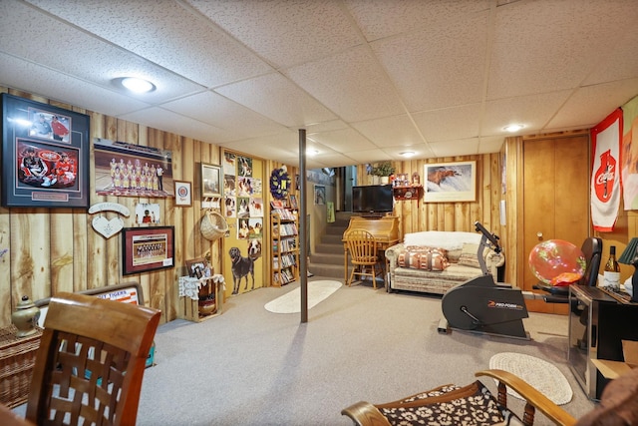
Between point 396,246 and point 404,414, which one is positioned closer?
point 404,414

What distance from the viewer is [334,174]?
8.20m

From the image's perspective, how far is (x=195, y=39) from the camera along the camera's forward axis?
1574 mm

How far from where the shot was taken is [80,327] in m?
0.91

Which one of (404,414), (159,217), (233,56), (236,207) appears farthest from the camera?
(236,207)

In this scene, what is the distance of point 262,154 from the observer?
4.58 m

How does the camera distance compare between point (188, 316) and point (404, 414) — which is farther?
point (188, 316)

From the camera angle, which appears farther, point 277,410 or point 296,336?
point 296,336

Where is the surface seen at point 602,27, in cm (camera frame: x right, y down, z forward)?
(150, -98, 148)

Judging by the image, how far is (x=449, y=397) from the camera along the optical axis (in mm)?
1355

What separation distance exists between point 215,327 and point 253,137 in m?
2.33

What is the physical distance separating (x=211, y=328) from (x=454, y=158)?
4.61m

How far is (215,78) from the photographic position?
203 centimetres

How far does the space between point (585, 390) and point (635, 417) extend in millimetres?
2136

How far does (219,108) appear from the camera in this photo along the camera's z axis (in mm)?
2602

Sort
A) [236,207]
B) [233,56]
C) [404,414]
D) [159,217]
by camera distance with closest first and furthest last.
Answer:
[404,414] → [233,56] → [159,217] → [236,207]

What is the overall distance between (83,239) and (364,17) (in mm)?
2977

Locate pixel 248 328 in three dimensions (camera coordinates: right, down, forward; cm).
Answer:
(-78, 129, 311)

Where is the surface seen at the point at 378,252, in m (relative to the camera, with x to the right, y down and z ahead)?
(1.10, 0.74, 5.18)

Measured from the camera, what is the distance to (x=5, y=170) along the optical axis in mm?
2107

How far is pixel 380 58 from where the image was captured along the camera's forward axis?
1.79m

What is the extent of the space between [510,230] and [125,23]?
4.38 m

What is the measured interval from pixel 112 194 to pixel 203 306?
161cm
